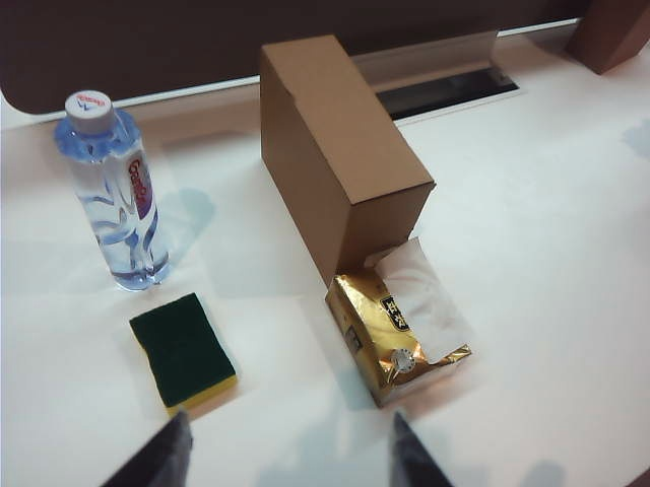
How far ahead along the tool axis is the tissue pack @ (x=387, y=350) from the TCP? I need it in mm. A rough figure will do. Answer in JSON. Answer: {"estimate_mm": 284}
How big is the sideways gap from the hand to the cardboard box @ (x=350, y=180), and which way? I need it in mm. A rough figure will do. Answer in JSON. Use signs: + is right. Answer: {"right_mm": 22}
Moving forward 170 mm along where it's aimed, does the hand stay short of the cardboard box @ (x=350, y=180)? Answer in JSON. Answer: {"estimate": true}
